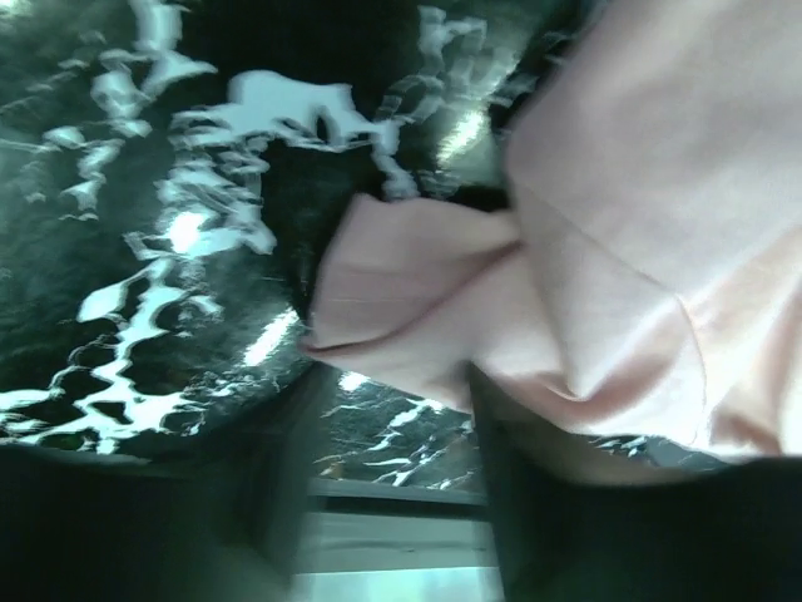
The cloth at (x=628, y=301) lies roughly 68 mm from the fingertips.
